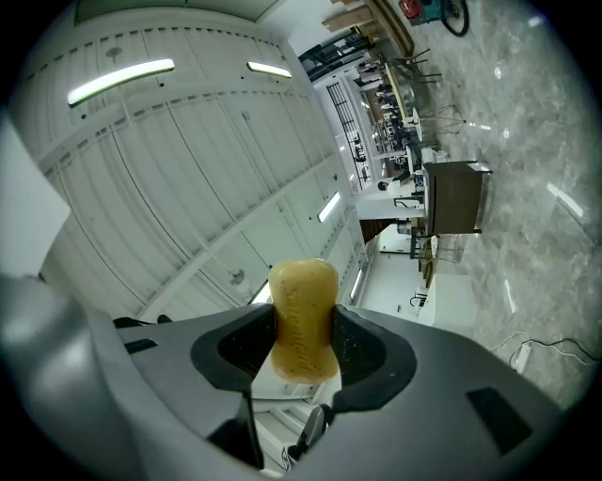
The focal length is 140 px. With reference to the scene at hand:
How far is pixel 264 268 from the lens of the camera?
7.047 ft

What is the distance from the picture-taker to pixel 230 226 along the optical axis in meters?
1.640

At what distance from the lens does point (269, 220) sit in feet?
7.295

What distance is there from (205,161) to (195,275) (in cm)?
135.5

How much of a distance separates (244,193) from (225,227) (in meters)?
0.553

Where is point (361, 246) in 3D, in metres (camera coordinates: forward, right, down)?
(4.511, 1.947, 0.376)

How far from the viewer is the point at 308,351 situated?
0.094 meters

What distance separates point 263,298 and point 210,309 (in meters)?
0.695

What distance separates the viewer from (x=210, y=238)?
150.4 centimetres

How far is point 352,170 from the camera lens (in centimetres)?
418.5

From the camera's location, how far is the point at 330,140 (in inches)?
141.46

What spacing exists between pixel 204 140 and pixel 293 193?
1696 mm

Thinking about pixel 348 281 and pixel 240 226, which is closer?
pixel 240 226

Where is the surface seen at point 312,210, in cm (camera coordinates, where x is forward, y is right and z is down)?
(319.9, 22.1, -55.8)

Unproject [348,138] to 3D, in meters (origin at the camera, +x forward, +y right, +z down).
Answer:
(3.833, 1.420, -3.030)

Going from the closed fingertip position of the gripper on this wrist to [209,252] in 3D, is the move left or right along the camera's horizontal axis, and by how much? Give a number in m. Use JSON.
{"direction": "left", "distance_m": 1.005}

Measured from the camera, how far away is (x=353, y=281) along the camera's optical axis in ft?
13.653

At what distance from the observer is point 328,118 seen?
141.68 inches

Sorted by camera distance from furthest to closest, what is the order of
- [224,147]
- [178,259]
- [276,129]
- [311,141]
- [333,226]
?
[333,226] > [311,141] > [276,129] > [224,147] > [178,259]

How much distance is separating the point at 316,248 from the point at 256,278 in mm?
1692

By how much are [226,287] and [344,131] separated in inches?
194.64

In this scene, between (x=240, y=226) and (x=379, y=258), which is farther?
(x=379, y=258)

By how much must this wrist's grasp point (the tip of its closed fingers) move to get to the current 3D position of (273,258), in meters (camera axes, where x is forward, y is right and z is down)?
(2.181, -0.483, 0.334)

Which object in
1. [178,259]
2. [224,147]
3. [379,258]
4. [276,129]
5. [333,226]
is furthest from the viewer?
[379,258]

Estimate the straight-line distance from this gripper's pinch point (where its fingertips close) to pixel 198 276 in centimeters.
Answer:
179.5

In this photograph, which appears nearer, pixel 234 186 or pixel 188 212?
pixel 188 212

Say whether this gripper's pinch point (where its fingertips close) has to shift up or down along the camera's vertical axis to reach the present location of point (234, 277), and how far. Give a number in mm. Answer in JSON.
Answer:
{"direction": "down", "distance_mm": 450}
